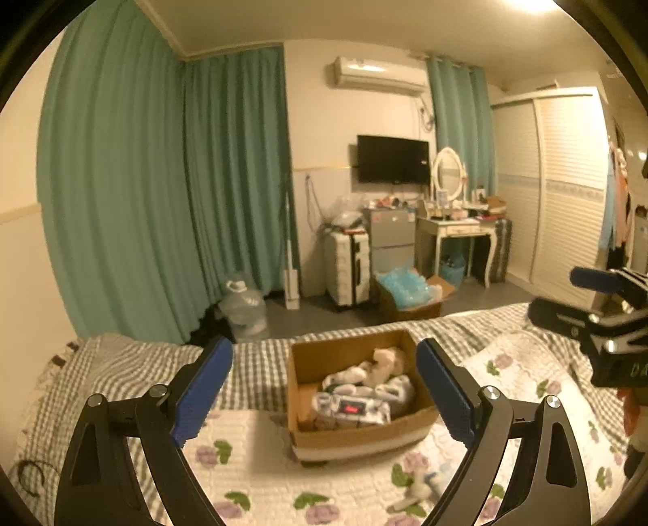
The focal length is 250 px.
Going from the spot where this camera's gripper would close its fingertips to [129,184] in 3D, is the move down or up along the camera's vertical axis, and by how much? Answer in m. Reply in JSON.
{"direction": "up", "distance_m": 0.498}

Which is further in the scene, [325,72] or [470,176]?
[470,176]

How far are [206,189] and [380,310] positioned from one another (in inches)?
68.09

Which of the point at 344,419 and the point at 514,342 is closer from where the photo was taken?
the point at 344,419

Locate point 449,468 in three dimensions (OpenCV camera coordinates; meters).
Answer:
(0.188, 0.291, 0.249)

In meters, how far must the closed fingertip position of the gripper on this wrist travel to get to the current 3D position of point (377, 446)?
0.271

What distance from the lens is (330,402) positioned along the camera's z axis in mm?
319

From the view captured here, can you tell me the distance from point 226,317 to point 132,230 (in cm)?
83.2

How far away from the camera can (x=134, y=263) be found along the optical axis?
1.031 meters

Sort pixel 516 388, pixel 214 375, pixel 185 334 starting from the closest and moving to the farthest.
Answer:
pixel 214 375
pixel 516 388
pixel 185 334

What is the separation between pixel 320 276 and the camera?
226.4cm

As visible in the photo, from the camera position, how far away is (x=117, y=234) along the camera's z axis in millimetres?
885

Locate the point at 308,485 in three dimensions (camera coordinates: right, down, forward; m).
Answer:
(-0.021, 0.312, 0.267)

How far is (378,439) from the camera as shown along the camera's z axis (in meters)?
0.274

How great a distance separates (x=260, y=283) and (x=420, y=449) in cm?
205.7

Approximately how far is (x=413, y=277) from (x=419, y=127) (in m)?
1.484

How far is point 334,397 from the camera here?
12.86 inches

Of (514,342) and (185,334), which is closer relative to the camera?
(514,342)

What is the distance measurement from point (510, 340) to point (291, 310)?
5.901 ft

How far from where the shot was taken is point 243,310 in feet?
5.073

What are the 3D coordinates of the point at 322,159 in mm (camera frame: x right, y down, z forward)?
(1, -949, 1951)

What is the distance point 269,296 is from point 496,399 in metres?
2.354

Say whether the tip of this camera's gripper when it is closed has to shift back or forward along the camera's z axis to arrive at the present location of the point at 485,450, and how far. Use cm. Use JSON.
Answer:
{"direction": "back", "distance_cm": 8.6}

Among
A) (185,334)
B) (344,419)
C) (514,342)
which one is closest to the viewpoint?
(344,419)

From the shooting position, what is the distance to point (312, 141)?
6.198 ft

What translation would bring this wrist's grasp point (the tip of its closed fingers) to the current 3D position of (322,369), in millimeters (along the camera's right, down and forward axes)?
(1, 146, 312)

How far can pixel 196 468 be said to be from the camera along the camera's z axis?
274 millimetres
